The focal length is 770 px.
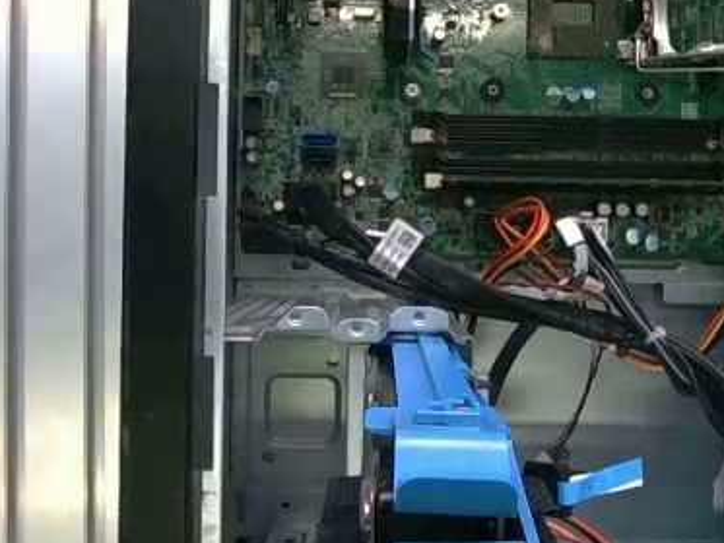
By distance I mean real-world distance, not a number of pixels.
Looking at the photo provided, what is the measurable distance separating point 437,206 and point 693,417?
0.558 ft

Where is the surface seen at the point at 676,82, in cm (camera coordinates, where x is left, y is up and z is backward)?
(-15.2, 9.2, -36.3)

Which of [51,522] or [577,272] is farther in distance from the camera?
[51,522]

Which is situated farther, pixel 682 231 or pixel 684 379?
pixel 682 231

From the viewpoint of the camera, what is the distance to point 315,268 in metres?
0.380

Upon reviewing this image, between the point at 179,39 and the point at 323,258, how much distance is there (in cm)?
12.3

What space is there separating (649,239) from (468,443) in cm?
27.2

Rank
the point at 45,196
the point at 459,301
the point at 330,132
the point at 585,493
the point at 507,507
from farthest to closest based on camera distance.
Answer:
the point at 45,196 > the point at 330,132 > the point at 459,301 > the point at 585,493 > the point at 507,507

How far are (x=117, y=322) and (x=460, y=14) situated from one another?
227 millimetres

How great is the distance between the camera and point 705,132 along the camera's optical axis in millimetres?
356

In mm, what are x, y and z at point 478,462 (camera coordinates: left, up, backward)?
(-17, -28, -114)

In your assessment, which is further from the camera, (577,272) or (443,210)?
(443,210)

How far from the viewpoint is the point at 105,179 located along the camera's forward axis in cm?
38.6

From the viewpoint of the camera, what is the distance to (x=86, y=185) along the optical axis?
387mm

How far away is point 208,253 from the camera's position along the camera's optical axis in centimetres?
21.7

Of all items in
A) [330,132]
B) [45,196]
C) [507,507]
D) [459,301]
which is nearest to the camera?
[507,507]

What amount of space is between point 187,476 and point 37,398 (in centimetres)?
21.1

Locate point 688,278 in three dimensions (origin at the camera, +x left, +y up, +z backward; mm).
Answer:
(-161, -3, -376)

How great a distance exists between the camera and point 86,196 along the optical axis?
0.387m

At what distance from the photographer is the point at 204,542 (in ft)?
0.730

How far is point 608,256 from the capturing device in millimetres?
324

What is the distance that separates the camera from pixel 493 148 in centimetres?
35.5

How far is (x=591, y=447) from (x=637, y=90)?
0.178 meters
